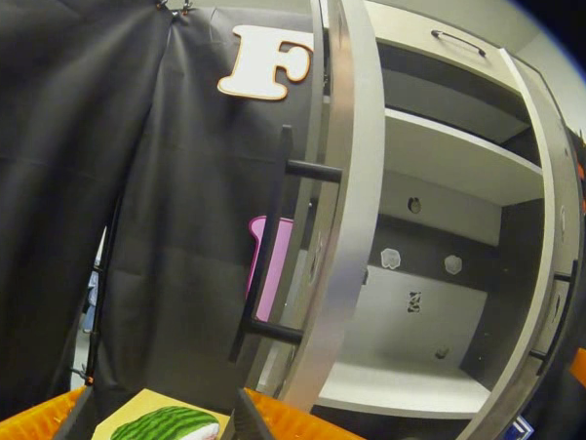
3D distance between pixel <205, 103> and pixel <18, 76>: 54 centimeters
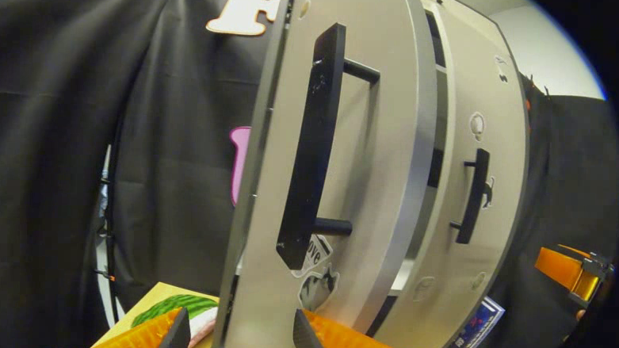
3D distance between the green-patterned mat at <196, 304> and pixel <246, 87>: 69 centimeters
